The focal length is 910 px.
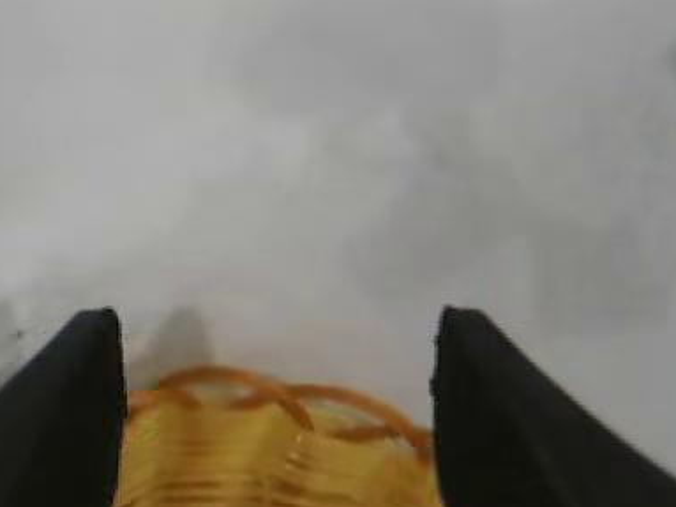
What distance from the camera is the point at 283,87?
10.44 inches

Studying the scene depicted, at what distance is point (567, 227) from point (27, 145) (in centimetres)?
16.3

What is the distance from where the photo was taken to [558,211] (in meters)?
0.289

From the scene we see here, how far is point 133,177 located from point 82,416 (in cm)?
15.5

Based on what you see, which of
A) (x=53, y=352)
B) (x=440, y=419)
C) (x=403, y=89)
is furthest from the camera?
(x=403, y=89)

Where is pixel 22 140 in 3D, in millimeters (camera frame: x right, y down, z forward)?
(-85, -30, 239)

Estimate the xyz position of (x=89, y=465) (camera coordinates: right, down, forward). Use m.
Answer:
(-0.028, 0.024, 0.105)

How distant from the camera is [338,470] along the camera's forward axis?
8.83 inches

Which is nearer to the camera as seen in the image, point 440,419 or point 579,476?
point 579,476

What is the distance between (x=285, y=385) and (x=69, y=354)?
136 mm

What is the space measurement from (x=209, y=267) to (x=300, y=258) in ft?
0.087

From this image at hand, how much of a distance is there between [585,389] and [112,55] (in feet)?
0.545

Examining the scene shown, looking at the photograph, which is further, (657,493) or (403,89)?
(403,89)

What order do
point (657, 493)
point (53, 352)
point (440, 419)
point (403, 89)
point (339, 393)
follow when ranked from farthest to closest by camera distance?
1. point (403, 89)
2. point (339, 393)
3. point (440, 419)
4. point (53, 352)
5. point (657, 493)

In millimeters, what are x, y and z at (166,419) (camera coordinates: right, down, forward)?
(-39, 37, 209)

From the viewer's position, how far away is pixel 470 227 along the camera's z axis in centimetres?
27.6

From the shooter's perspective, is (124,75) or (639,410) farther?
(639,410)

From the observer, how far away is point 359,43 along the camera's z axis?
0.274 m

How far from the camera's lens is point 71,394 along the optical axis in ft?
0.316

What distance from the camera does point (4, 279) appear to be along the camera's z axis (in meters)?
0.233

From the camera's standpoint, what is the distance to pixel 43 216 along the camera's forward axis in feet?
0.782

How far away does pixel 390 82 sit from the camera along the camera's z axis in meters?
0.275

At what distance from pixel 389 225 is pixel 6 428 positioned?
186 millimetres
